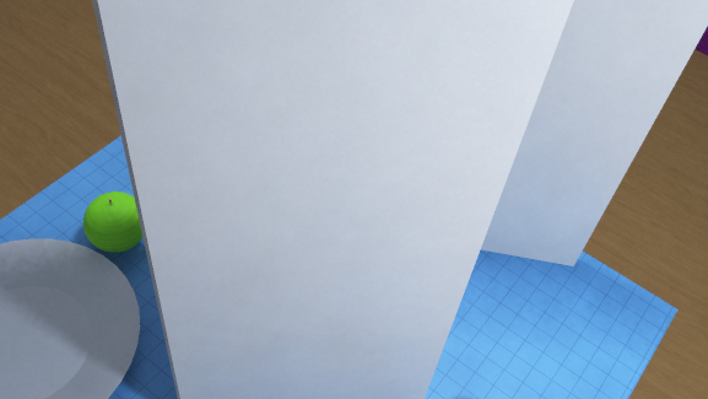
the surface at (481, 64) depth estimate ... 0.425 meters
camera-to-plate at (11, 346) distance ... 0.822 meters
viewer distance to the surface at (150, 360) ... 0.830 meters
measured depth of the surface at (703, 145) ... 2.216 meters
